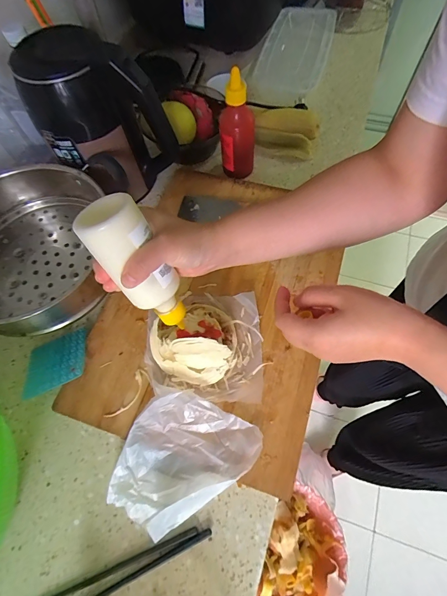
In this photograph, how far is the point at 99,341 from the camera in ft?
1.50

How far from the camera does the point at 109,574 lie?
1.164 feet

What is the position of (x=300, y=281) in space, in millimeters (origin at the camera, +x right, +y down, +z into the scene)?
(116, -24, 475)

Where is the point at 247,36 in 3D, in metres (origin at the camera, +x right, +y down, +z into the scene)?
(0.052, -0.583, 0.706)

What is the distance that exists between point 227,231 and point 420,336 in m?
0.20

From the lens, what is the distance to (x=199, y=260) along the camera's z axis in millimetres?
316

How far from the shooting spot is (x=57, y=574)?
35.9 cm

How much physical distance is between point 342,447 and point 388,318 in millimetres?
811

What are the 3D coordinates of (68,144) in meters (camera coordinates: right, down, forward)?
(-0.224, -0.223, 0.460)

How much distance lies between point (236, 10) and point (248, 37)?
0.07 metres

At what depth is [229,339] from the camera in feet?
1.40

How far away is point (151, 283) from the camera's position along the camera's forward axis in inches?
12.59

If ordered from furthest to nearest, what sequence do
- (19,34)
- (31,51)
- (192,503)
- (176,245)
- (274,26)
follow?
(274,26), (19,34), (31,51), (192,503), (176,245)

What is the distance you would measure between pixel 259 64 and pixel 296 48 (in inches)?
3.73

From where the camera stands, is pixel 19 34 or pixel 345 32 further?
pixel 345 32

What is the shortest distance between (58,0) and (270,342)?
0.72m

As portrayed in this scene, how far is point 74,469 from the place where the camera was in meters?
0.41

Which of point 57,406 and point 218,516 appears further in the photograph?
point 57,406

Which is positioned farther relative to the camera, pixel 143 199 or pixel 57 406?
pixel 143 199

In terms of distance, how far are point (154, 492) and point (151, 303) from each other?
229mm

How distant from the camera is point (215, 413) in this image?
1.273 feet

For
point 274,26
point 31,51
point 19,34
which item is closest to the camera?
point 31,51

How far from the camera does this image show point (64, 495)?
39.4 centimetres
